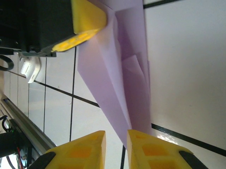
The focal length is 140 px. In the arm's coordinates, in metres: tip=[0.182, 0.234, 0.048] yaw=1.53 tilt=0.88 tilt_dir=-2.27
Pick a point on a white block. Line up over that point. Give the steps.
White block: at (30, 68)
Going straight down, the gripper lands at: (146, 125)
Error right in the picture ≈ -0.254 m
Error up in the picture ≈ 0.079 m
Picture right, in the arm's axes = (cos(yaw), sin(yaw)) = (cos(1.53), sin(1.53)) = (0.041, 0.999)
Picture up, in the arm's axes = (-sin(yaw), cos(yaw)) = (-0.999, 0.041)
Move = error right × picture right + error up × picture up = -0.254 × (0.041, 0.999) + 0.079 × (-0.999, 0.041) = (-0.089, -0.251) m
Target = tip + move = (0.182, 0.234) + (-0.089, -0.251) = (0.093, -0.017) m
Distance to move = √((-0.089)² + (-0.251)²) = 0.266 m
Lined up already (within 0.02 m)? 0.266 ≥ 0.02, so no
